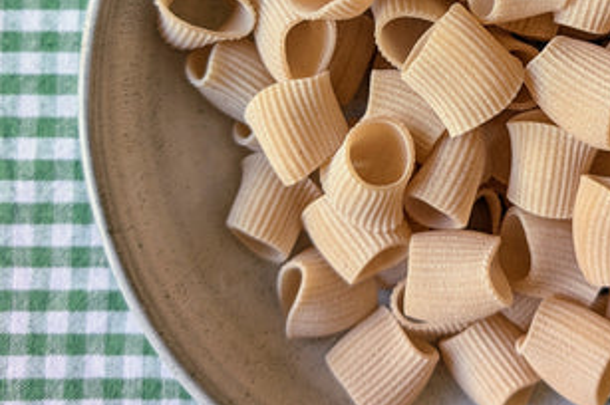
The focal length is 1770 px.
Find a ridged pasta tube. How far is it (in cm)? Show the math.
Pixel: (456, 74)
Edges: (434, 24), (491, 116)
Span in pixels = √((491 - 434)² + (116 - 24)²) = 108 px
True span ≈ 2.9 cm
Depth = focal length × true span / span in pixels = 1770 × 2.9 / 108 = 47.5 cm
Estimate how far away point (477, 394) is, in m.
0.49
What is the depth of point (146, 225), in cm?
48.2
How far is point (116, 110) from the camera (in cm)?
48.2
